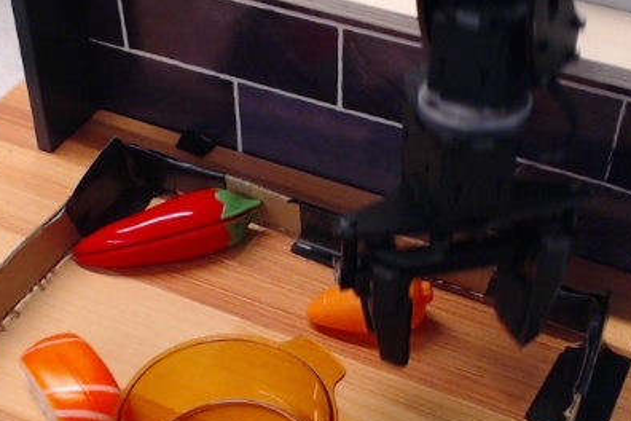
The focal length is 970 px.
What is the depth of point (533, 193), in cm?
37.9
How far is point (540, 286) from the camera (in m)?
0.387
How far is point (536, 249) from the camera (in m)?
0.380
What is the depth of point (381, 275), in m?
0.363
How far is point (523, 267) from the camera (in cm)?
39.2
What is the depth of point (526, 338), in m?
0.405
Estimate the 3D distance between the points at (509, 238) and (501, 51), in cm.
8.9
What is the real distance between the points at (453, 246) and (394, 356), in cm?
5.0
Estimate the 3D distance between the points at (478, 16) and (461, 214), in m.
0.074
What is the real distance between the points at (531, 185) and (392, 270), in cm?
6.9
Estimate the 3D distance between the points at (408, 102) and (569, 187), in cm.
7.2
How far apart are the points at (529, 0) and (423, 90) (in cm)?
5.6
